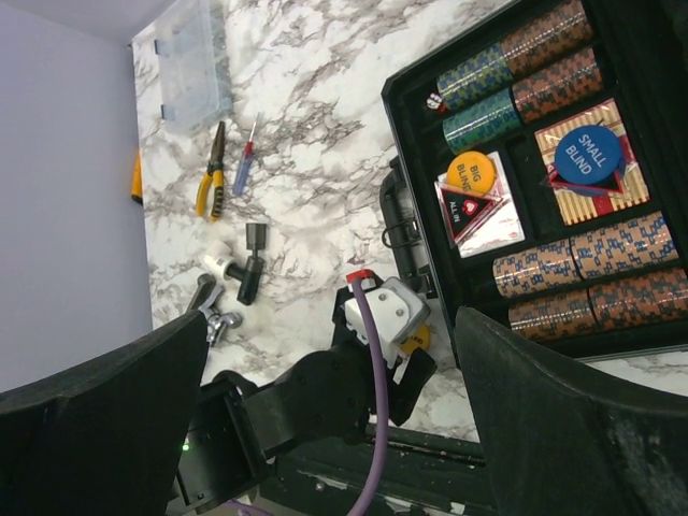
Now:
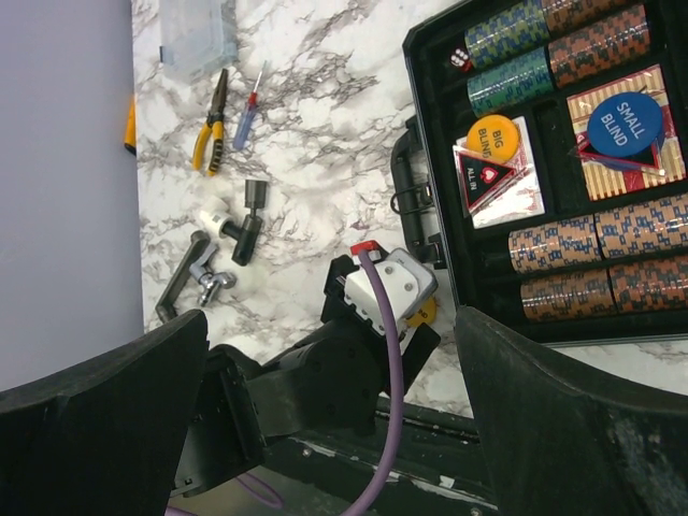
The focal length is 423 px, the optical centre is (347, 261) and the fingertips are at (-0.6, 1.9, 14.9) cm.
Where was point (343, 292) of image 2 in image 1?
[345, 319]
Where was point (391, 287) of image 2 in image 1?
[383, 312]
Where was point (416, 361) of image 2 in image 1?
[415, 385]
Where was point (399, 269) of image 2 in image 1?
[392, 296]
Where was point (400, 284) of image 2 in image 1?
[392, 310]
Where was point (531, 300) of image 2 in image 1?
[519, 323]
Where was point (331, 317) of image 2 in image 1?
[336, 343]
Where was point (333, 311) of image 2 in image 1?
[338, 337]
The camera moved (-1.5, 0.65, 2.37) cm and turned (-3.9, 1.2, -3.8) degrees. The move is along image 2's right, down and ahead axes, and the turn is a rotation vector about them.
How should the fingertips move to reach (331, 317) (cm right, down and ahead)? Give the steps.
In image 1: (336, 343)
Lens distortion: small
Corrected for the turn = (336, 343) rotated by (3.9, -1.2, 3.8) degrees = (323, 312)
Shift in x = 323 − 331 = -8 px, too small to triangulate
Estimated depth ≈ 38.7 cm
Right of the camera = (x − centre x) × depth ÷ focal length = (331 − 347) × 38.7 ÷ 423 = -1.5 cm
Down from the camera = (y − centre y) × depth ÷ focal length = (317 − 261) × 38.7 ÷ 423 = 5.1 cm
Offset = (right, down, depth) − fingertips = (-1.5, 5.1, 38.7) − (-0.6, 1.9, 14.9) = (-0.9, 3.2, 23.8) cm
Would the fingertips close on that exact spot? no
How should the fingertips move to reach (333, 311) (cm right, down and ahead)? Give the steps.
In image 1: (338, 337)
Lens distortion: small
Corrected for the turn = (338, 337) rotated by (3.9, -1.2, 3.8) degrees = (325, 307)
Shift in x = 325 − 333 = -8 px, too small to triangulate
Estimated depth ≈ 38.1 cm
Right of the camera = (x − centre x) × depth ÷ focal length = (333 − 347) × 38.1 ÷ 423 = -1.3 cm
Down from the camera = (y − centre y) × depth ÷ focal length = (311 − 261) × 38.1 ÷ 423 = 4.5 cm
Offset = (right, down, depth) − fingertips = (-1.3, 4.5, 38.1) − (-0.6, 1.9, 14.9) = (-0.7, 2.6, 23.2) cm
Would the fingertips close on that exact spot? no
